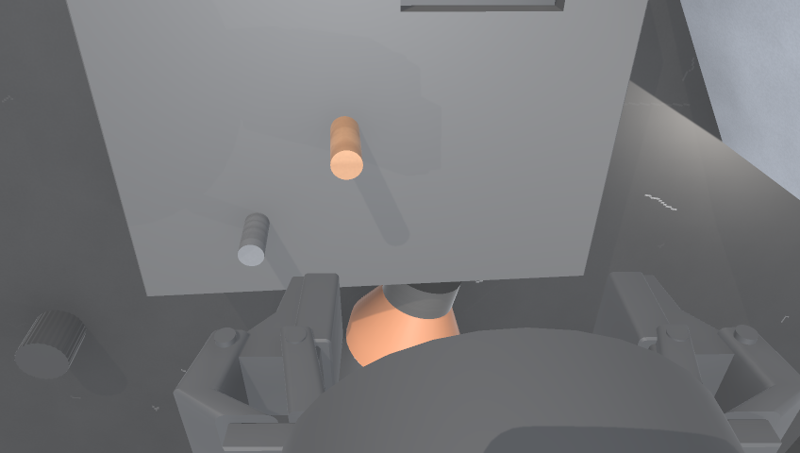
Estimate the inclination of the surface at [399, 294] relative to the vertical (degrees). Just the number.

44

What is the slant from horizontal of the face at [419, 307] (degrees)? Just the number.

10

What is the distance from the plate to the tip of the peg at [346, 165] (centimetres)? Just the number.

2.3

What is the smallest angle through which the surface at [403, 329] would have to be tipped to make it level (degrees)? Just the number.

36

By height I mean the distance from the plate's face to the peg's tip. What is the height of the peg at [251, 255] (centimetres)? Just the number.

1.8

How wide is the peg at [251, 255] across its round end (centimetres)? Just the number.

0.8

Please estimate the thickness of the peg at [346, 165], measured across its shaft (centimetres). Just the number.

0.9

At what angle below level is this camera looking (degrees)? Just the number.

57

